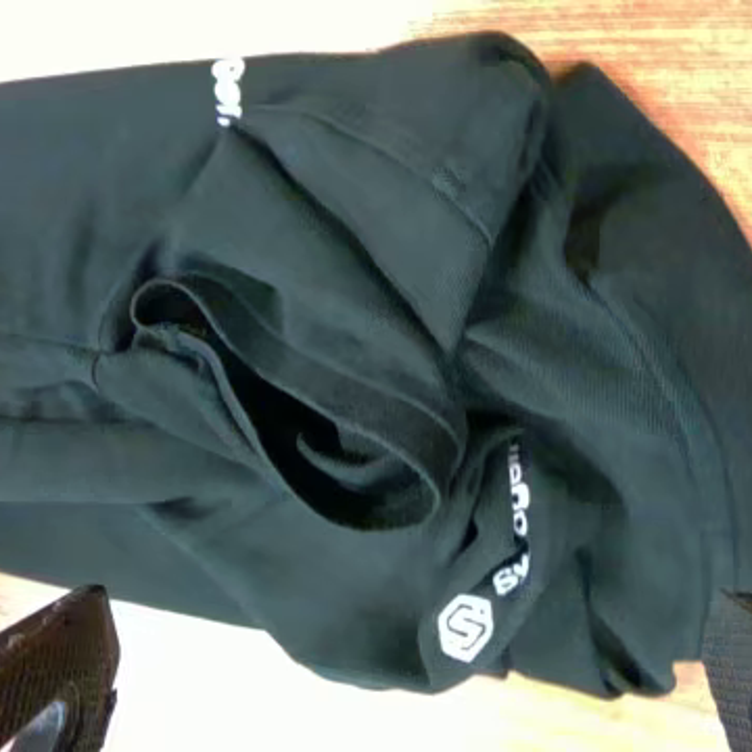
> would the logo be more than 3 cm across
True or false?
false
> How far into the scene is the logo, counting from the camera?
19.0 cm
